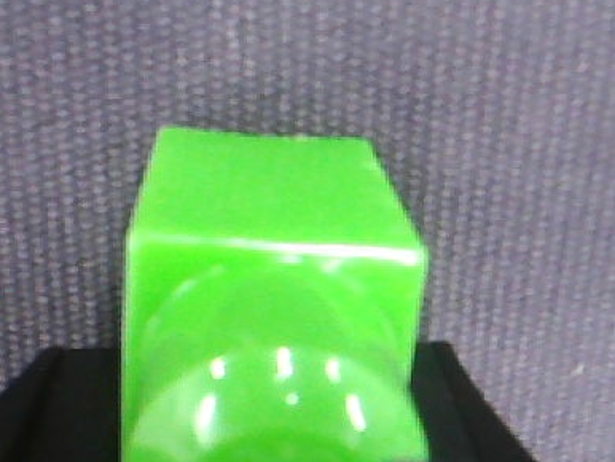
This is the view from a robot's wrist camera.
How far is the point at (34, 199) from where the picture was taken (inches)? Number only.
4.5
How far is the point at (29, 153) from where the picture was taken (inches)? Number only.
4.5
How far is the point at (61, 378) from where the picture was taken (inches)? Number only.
3.8
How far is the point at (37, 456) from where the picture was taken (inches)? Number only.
3.3
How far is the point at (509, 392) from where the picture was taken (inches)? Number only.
5.2
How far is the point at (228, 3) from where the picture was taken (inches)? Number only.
4.1
